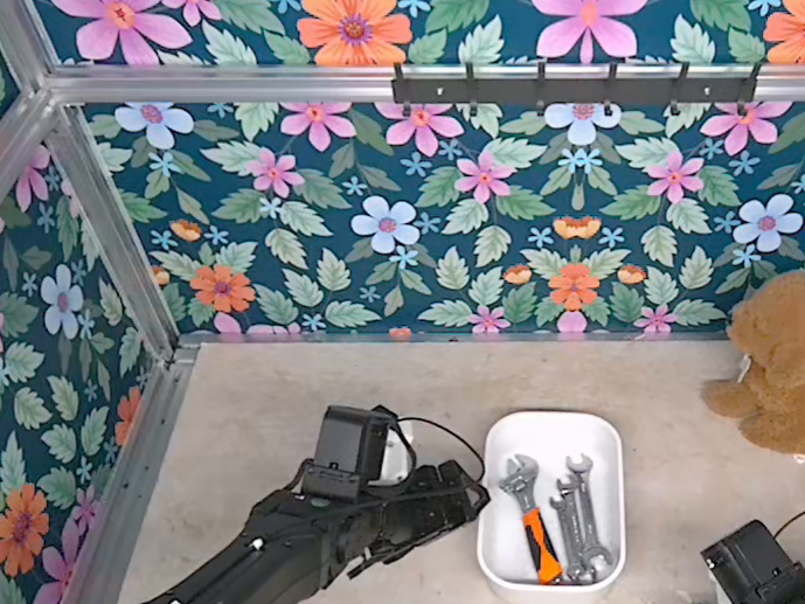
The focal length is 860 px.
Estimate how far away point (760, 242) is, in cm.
114.7
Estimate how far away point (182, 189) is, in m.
1.080
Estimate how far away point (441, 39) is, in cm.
92.9
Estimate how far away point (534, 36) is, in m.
0.933
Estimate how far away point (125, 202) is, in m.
1.091
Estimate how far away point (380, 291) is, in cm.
120.8
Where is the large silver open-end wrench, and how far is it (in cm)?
(592, 559), 98.5 cm
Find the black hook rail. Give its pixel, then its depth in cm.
(538, 89), 94.0 cm
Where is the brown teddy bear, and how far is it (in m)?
(789, 394), 1.041 m
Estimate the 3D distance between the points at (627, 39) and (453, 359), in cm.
48.5
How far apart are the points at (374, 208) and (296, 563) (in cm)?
61.2
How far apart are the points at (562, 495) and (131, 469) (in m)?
0.575
